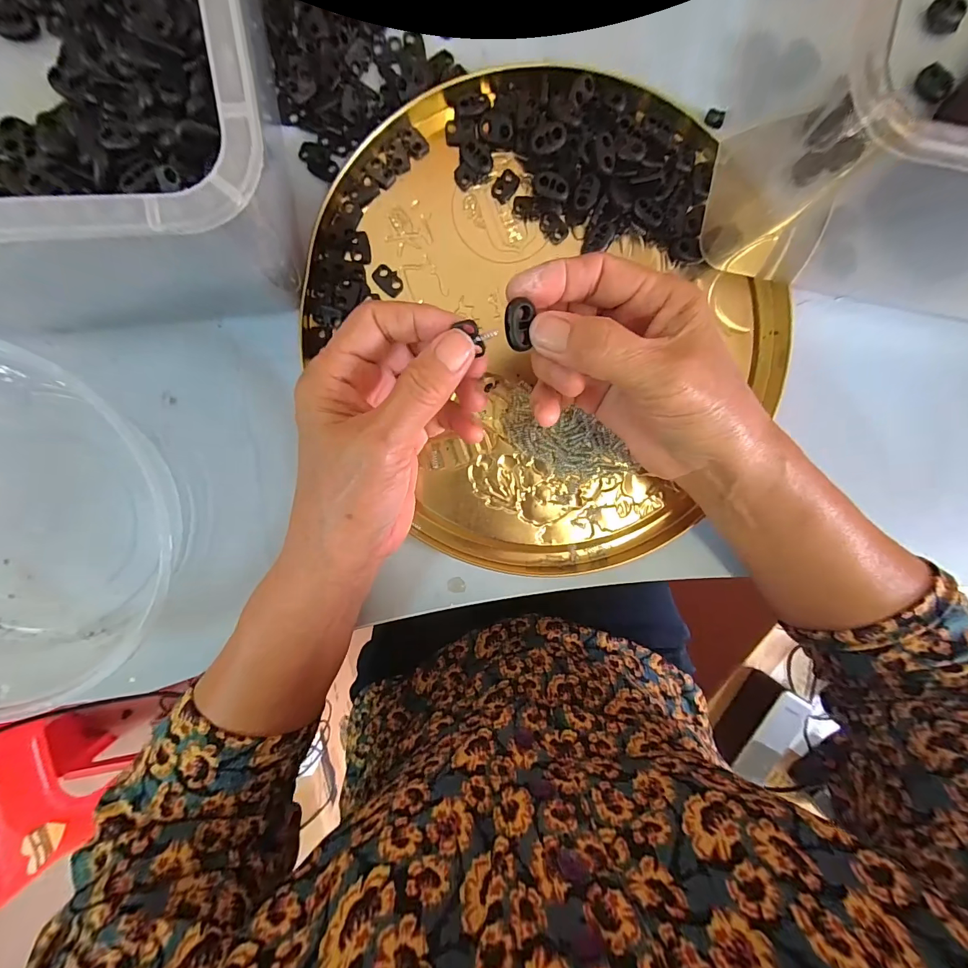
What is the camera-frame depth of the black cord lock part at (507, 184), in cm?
25.2
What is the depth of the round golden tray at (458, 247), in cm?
25.4
